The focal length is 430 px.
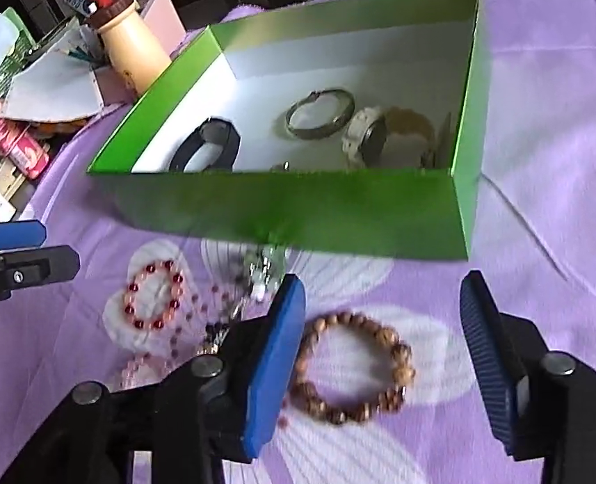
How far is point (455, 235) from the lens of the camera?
0.670 feet

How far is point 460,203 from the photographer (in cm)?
18.5

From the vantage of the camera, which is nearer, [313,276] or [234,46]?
[313,276]

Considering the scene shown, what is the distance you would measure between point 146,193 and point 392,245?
174mm

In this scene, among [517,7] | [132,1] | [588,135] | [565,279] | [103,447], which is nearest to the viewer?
[103,447]

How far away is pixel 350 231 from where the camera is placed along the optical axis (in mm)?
233

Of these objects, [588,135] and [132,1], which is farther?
[132,1]

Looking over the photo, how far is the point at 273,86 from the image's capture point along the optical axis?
16.08 inches

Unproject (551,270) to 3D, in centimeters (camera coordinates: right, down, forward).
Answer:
(13.2, 1.9, 19.8)

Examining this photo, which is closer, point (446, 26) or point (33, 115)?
point (446, 26)

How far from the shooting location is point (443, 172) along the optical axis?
170 mm

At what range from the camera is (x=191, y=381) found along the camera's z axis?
0.082 m

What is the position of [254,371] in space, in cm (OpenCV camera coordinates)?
(-1.0, 2.7, 8.6)

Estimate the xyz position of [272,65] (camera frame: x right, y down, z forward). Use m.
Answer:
(-0.031, -0.177, 0.411)

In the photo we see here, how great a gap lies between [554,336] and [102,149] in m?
0.336

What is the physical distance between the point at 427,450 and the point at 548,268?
0.114m

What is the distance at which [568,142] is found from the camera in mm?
234

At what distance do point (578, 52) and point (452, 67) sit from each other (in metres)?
0.113

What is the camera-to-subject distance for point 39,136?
0.570 m

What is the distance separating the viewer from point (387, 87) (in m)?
0.337

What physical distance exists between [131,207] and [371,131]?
0.644ft

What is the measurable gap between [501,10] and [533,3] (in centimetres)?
3.8

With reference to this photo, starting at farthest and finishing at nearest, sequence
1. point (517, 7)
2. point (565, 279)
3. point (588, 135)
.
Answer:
point (517, 7) > point (588, 135) > point (565, 279)
